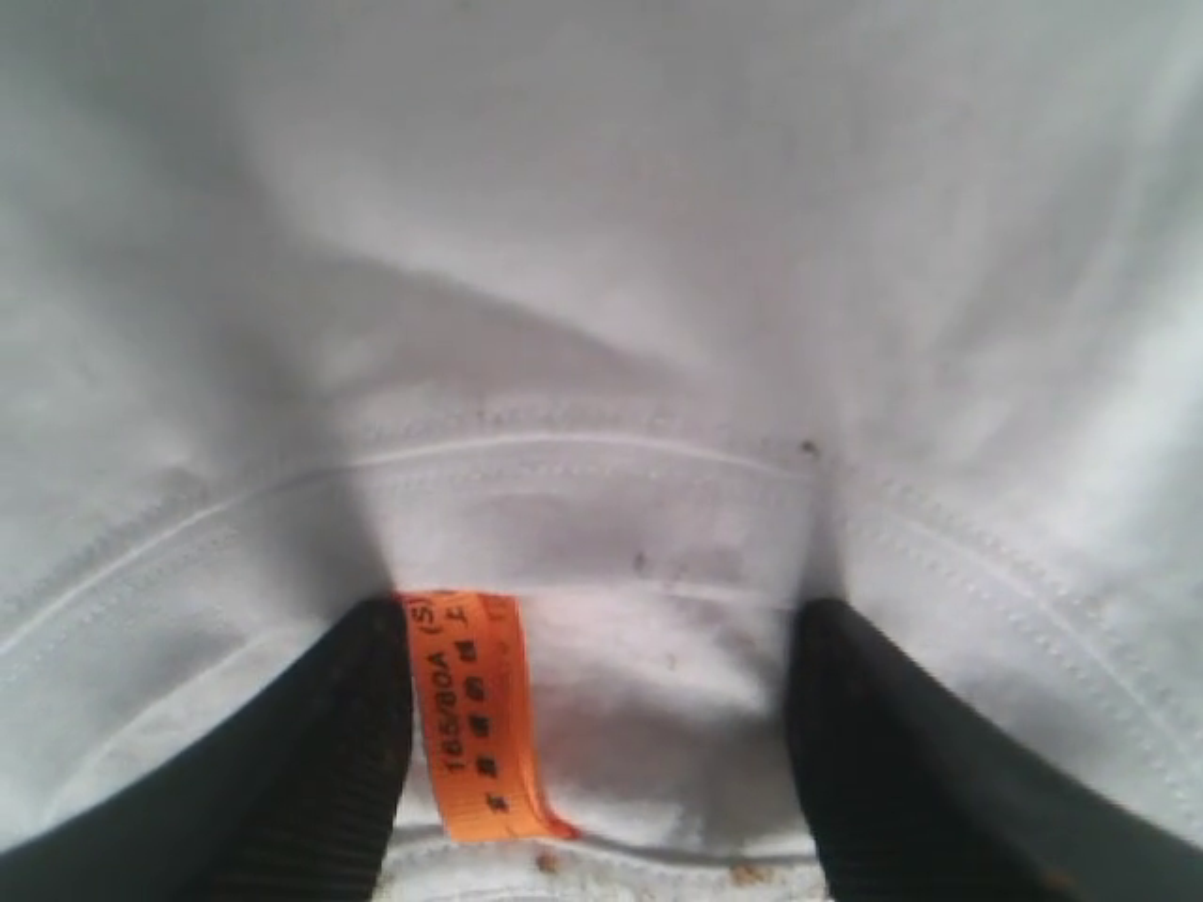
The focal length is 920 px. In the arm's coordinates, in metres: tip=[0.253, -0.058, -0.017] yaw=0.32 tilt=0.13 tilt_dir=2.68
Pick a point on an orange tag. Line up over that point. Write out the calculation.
Orange tag: at (465, 634)
Spot straight below the gripper: (610, 672)
Offset right in the picture: about -0.016 m
Offset up in the picture: about 0.012 m
Picture right, in the arm's axes = (cos(yaw), sin(yaw)) = (cos(0.32), sin(0.32)) = (0.949, 0.315)
Picture up, in the arm's axes = (-sin(yaw), cos(yaw)) = (-0.315, 0.949)
Move = offset right * picture right + offset up * picture up = -0.016 * (0.949, 0.315) + 0.012 * (-0.315, 0.949) = (-0.019, 0.006) m
New position = tip + move = (0.253, -0.058) + (-0.019, 0.006) = (0.234, -0.052) m
Length of the move = sqrt((-0.019)^2 + 0.006^2) = 0.01992 m
Lined up to begin with (within 0.02 m)? 0.01992 < 0.02, so yes
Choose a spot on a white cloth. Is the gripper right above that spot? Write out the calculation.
White cloth: at (470, 292)
Spot straight below the gripper: (610, 672)
Offset right in the picture: about -0.015 m
Offset up in the picture: about 0.050 m
Picture right, in the arm's axes = (cos(yaw), sin(yaw)) = (cos(0.32), sin(0.32)) = (0.949, 0.315)
Picture up, in the arm's axes = (-sin(yaw), cos(yaw)) = (-0.315, 0.949)
Move = offset right * picture right + offset up * picture up = -0.015 * (0.949, 0.315) + 0.050 * (-0.315, 0.949) = (-0.030, 0.043) m
New position = tip + move = (0.253, -0.058) + (-0.030, 0.043) = (0.223, -0.015) m
Length of the move = sqrt((-0.030)^2 + 0.043^2) = 0.052 m
Lined up (within 0.02 m)? 0.052 >= 0.02, so no
